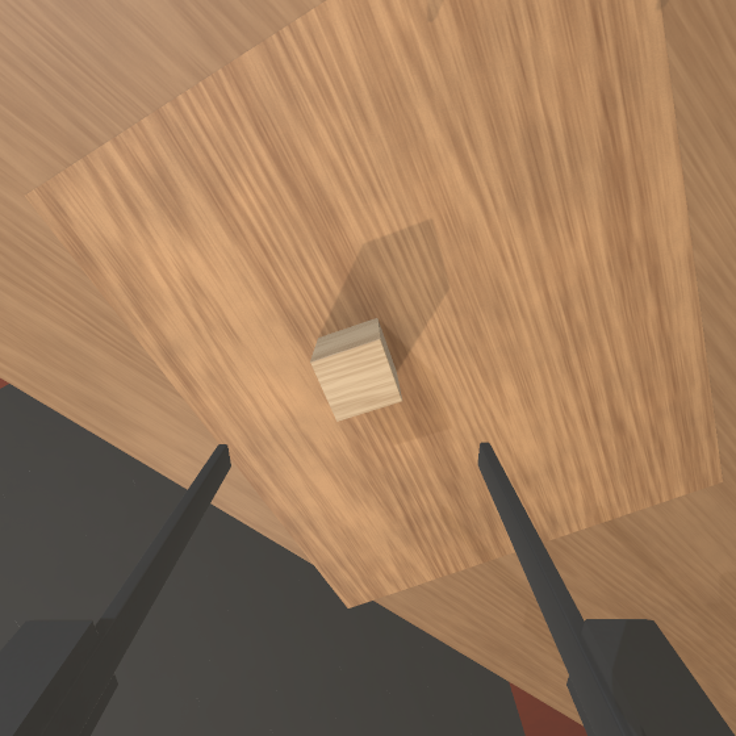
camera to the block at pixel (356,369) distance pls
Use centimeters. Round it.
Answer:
22 cm
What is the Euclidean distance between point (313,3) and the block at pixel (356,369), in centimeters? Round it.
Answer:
19 cm
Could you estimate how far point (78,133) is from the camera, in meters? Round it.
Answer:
0.21 m
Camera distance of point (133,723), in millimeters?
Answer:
431 mm
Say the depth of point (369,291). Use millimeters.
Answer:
245 mm
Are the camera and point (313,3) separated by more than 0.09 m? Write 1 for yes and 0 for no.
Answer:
1
